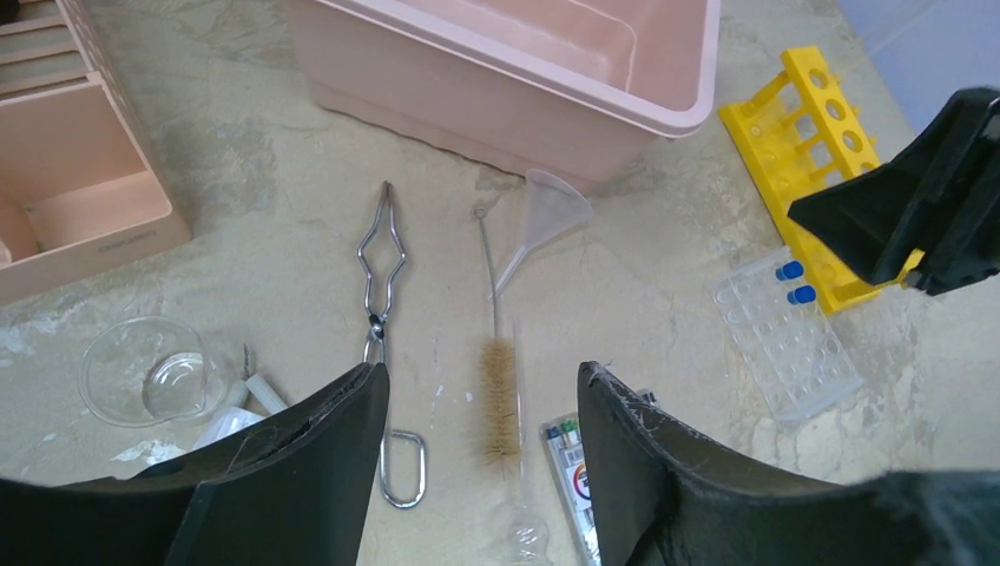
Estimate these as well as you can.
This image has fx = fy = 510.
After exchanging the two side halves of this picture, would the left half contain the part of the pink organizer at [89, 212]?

no

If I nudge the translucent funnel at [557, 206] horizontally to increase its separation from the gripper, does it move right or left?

right

